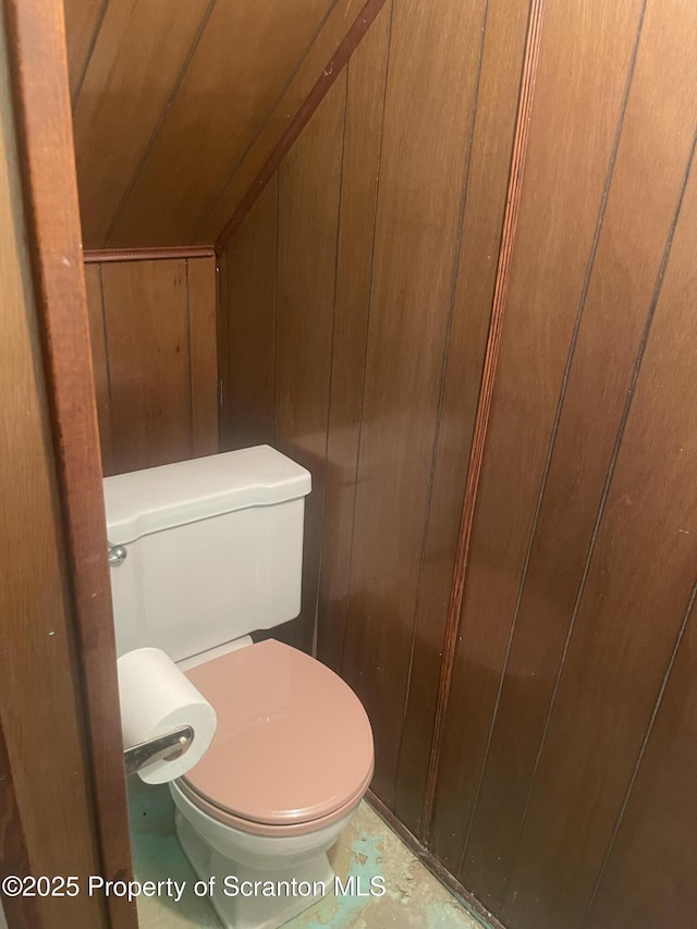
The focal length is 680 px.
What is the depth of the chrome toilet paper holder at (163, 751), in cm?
68.2
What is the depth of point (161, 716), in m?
0.730
